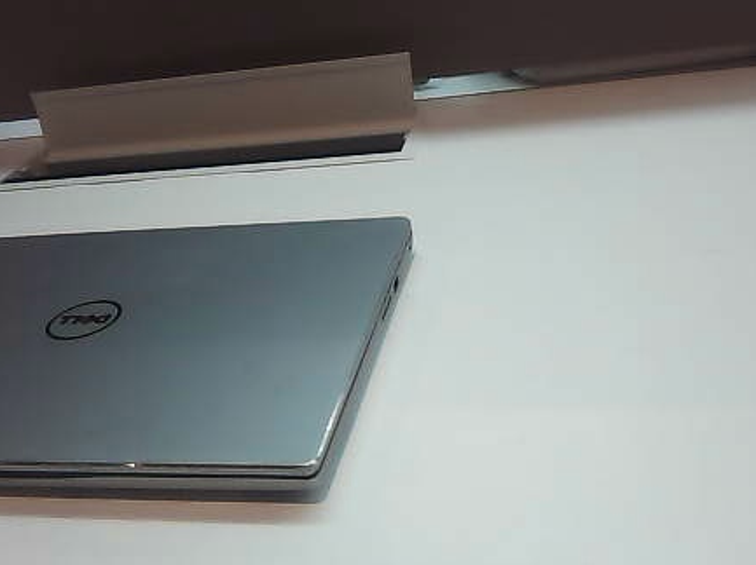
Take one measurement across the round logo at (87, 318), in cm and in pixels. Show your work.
True size ≈ 4.0 cm
Edges: (46, 332), (120, 307)
Apparent size = √((120 - 46)² + (332 - 307)²) = 78 px
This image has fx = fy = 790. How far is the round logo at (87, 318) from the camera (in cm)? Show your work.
Distance from the camera = focal length × true size / apparent size = 790 × 4.0 / 78 = 40.5 cm
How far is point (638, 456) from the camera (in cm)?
31.0
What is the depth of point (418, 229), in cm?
51.2
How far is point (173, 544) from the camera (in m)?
0.306
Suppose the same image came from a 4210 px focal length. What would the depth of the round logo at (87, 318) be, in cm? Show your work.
Distance from the camera = focal length × true size / apparent size = 4210 × 4.0 / 78 = 215.9 cm
